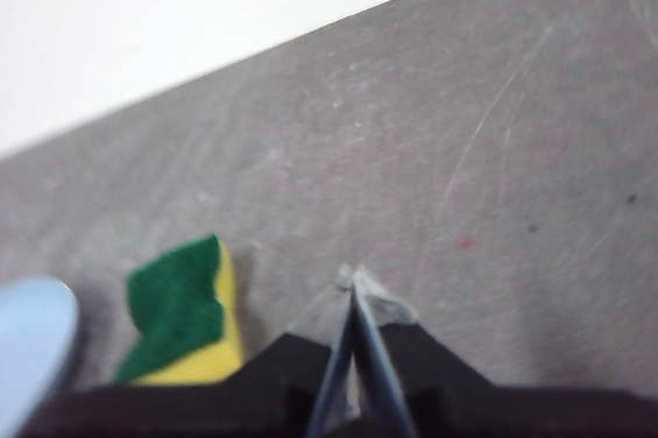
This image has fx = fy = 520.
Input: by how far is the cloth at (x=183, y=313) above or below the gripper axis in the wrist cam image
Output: Down: 109 mm
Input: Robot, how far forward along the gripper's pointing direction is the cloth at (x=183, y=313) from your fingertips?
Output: 141 mm
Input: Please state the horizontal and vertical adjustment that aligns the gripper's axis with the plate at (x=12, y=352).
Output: Left: 252 mm, then down: 185 mm
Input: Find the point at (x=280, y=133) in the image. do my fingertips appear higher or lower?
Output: Lower
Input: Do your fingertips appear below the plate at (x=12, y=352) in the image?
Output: No
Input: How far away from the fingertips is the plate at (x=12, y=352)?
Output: 372 mm
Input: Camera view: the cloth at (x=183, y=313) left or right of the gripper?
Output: Left
